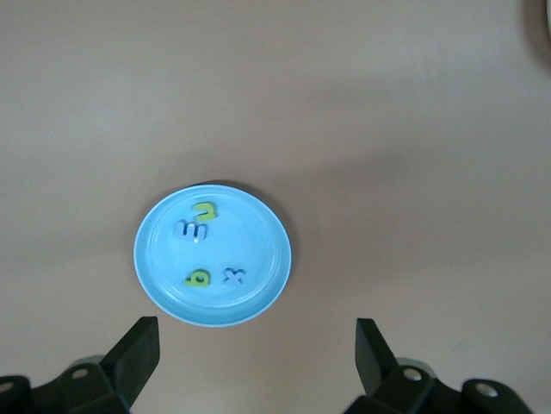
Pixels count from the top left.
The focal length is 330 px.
the blue plate @ [213, 247] depth along approach from the fingertips (mm): 285
the blue plate @ [213, 247] L-R distance from jaws (mm; count left as positive): +78
